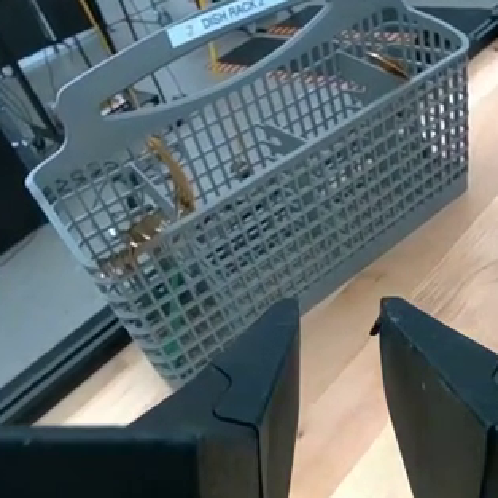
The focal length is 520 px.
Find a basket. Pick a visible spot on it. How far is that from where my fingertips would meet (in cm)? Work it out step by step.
Where the fingertips would meet: at (336, 327), depth ≈ 11.0 cm
Basket: at (226, 198), depth ≈ 30.8 cm
Ahead = object depth - fingertip depth = 30.8 - 11.0 = 19.8 cm
Right of the fingertips ≈ -4.7 cm
Down from the fingertips ≈ -4.3 cm
Total distance = sqrt(ahead^2 + right^2 + down^2) = sqrt(19.8^2 + (-4.7)^2 + (-4.3)^2) = 20.8 cm
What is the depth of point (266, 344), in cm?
8.1
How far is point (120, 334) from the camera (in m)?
0.41
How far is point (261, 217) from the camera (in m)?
0.33
